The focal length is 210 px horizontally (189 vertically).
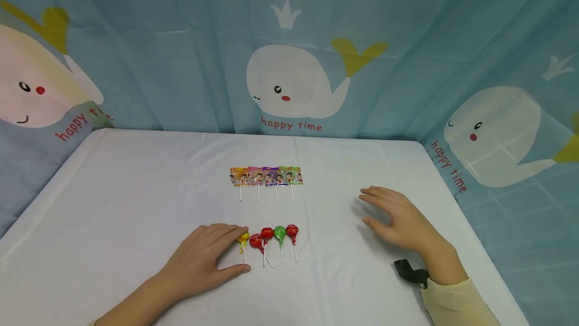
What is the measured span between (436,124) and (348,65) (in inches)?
14.80

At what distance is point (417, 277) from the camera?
0.390 meters

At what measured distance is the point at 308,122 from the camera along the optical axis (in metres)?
0.618

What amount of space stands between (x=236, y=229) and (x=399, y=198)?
339 mm

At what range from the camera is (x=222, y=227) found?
413 millimetres

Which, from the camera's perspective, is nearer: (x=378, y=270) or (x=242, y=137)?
(x=378, y=270)

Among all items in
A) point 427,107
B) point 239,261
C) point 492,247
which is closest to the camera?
point 239,261

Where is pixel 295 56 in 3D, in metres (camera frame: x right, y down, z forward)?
(-0.001, -0.254, 0.452)

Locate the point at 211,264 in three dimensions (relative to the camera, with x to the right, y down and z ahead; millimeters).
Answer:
(-141, 190, 355)

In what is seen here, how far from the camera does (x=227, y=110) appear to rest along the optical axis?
576 mm

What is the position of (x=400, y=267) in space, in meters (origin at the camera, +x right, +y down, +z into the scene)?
(0.209, 0.229, 0.417)

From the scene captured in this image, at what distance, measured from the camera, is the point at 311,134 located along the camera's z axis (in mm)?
664

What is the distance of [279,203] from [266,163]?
0.451 ft

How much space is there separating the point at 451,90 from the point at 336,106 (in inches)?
11.96

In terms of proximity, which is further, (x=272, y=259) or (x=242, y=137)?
(x=242, y=137)

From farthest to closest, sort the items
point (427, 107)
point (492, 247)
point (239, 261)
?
point (427, 107) > point (492, 247) > point (239, 261)

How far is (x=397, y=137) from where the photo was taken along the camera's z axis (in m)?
0.734

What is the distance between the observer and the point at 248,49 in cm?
44.9

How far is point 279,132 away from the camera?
0.647m

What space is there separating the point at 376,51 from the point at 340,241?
457 mm

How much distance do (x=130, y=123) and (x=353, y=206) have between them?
2.163ft

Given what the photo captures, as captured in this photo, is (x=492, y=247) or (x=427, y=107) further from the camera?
(x=427, y=107)

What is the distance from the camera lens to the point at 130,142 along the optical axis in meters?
0.582
